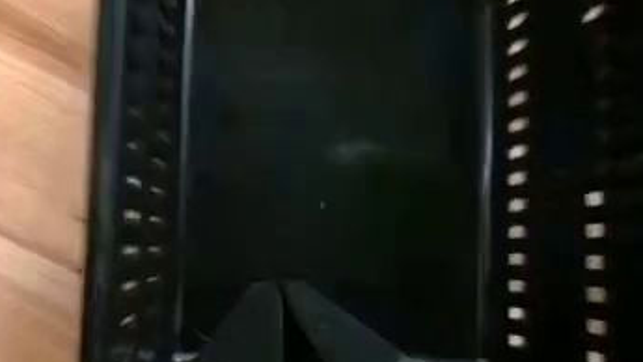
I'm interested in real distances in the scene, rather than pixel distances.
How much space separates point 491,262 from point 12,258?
0.455 feet

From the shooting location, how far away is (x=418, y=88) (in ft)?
0.611

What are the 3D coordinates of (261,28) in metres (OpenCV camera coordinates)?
(-0.018, -0.044, 0.177)

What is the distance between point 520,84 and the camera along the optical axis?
0.599 feet

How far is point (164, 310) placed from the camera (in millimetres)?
151

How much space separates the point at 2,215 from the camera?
0.525ft

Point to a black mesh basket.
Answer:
(368, 127)

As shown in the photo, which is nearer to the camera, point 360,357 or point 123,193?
point 360,357

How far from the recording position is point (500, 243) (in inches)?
7.19

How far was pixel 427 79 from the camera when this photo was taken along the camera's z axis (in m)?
0.187

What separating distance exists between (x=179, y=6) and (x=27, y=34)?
4.8 cm

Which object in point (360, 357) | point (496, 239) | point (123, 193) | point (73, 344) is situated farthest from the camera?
point (496, 239)

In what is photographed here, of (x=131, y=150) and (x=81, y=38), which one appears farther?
(x=81, y=38)

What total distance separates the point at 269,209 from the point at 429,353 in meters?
0.061

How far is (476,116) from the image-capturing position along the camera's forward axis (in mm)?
189

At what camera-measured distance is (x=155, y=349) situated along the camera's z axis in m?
0.140

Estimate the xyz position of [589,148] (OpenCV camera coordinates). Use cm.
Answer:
(6.4, -0.8, 15.7)
